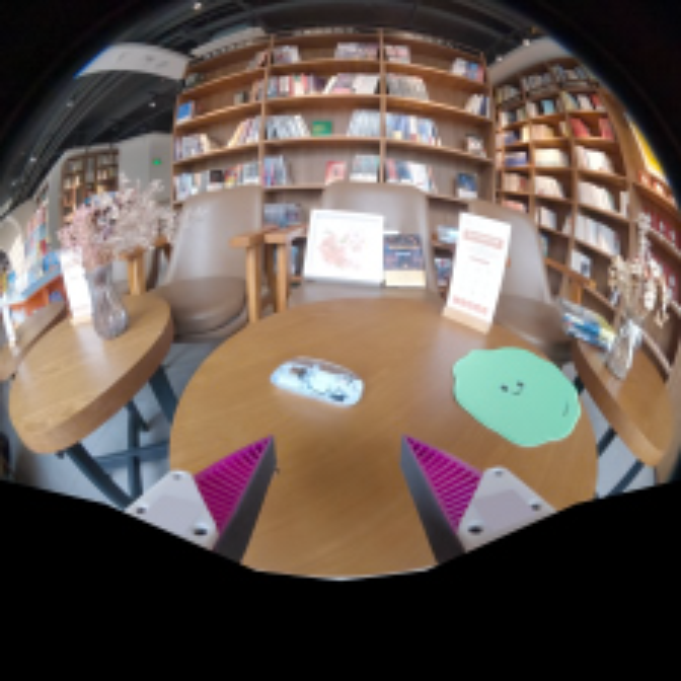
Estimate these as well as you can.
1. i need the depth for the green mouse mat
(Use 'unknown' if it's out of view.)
323 mm from the camera.
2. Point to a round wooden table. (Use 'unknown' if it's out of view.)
[366, 442]
